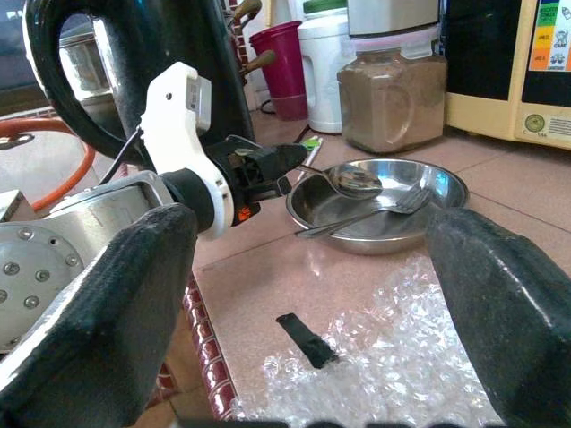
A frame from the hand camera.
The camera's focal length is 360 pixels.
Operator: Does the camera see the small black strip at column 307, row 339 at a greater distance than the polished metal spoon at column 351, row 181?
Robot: no
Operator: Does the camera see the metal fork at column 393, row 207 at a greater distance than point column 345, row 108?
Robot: no
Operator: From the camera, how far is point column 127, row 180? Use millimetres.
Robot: about 204 millimetres
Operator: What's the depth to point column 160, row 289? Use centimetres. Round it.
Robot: about 7 centimetres
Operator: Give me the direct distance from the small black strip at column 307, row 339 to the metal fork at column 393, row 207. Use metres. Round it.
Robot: about 0.17 metres
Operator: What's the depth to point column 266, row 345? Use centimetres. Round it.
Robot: about 24 centimetres
